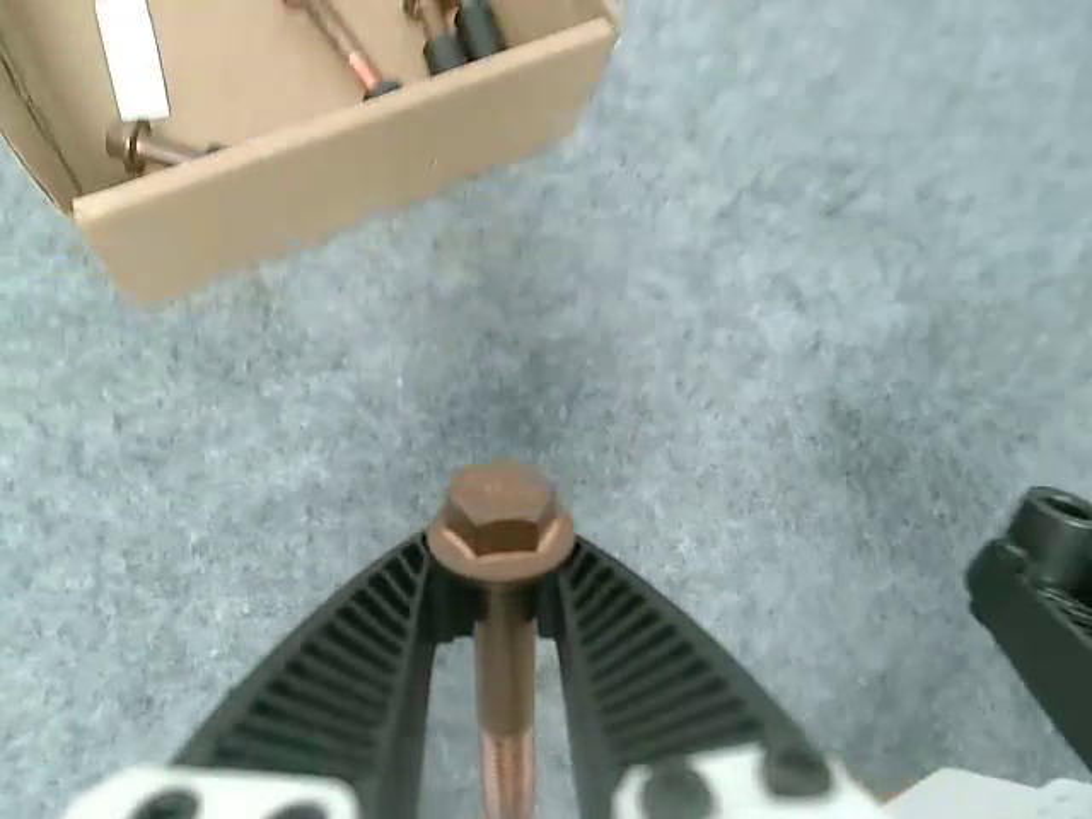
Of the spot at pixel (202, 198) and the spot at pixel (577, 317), the spot at pixel (202, 198) is higher.
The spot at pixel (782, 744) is 8.3 inches above the table.
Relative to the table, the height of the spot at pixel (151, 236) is 1.8 inches.
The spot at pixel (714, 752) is 8.2 inches above the table.
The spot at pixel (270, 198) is 1.7 inches above the table.
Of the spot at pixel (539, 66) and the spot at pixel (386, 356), the spot at pixel (539, 66) is higher.
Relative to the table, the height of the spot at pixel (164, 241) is 1.6 inches.
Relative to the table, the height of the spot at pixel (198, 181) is 2.6 inches.
